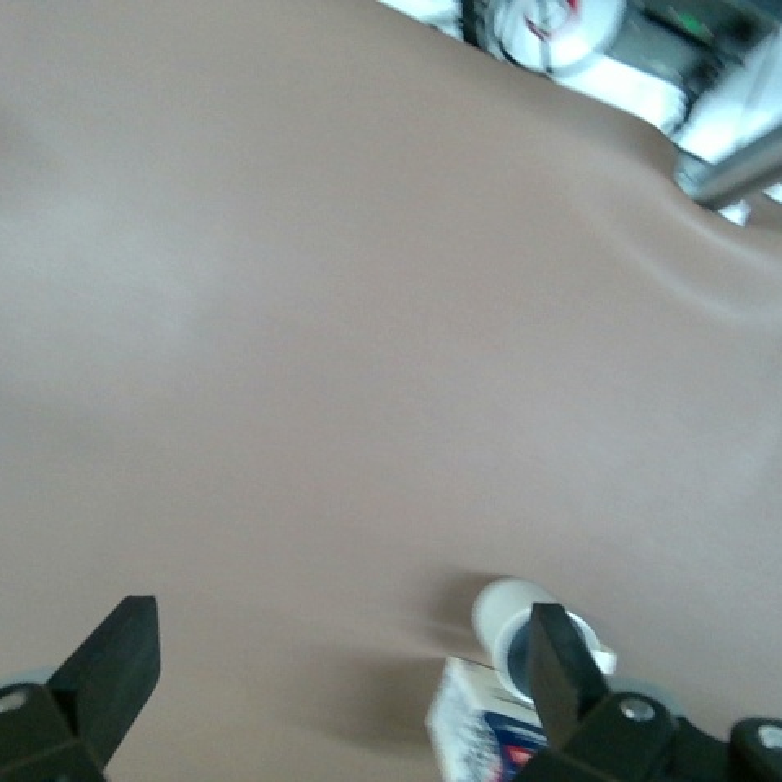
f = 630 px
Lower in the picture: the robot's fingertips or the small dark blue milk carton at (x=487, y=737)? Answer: the small dark blue milk carton at (x=487, y=737)
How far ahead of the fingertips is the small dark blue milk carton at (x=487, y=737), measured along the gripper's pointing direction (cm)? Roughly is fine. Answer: 30
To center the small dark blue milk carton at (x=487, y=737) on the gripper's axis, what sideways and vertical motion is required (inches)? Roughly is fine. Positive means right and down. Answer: +4, +9
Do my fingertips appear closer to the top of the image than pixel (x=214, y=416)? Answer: no
